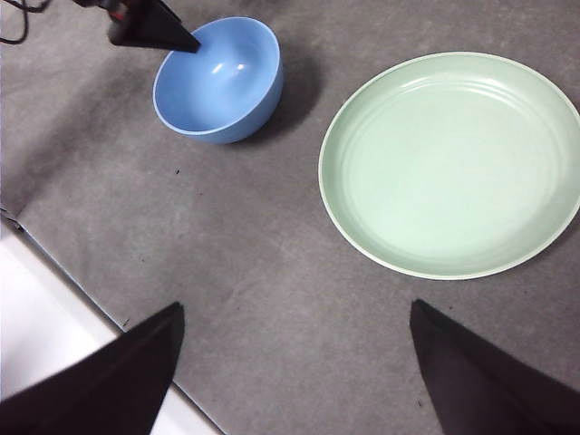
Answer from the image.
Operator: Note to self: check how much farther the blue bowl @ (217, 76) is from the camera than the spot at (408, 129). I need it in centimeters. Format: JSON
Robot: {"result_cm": 8.6}
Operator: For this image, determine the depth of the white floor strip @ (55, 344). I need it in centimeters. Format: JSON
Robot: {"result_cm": 39.5}
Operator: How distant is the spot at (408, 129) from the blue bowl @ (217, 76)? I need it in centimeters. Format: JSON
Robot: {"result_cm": 21.8}
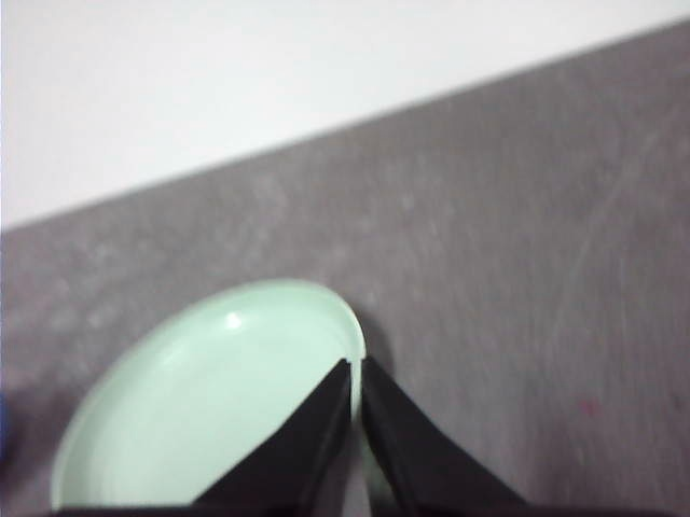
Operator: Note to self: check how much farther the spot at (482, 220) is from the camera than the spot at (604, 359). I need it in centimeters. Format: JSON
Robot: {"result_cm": 14.4}
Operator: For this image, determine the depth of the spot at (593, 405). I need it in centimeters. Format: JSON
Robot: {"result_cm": 23.8}
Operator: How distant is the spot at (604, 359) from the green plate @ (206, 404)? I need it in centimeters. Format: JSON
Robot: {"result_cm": 24.5}
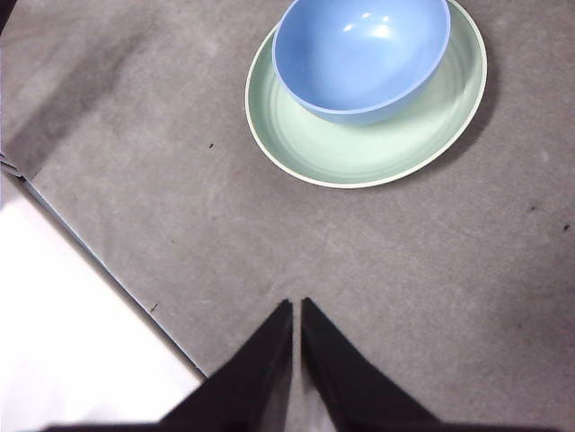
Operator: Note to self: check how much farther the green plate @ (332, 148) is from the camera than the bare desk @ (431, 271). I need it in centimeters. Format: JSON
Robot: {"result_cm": 4.8}
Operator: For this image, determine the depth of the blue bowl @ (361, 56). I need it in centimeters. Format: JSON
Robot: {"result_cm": 36.1}
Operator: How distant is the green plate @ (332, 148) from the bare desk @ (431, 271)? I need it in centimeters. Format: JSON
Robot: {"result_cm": 12.9}
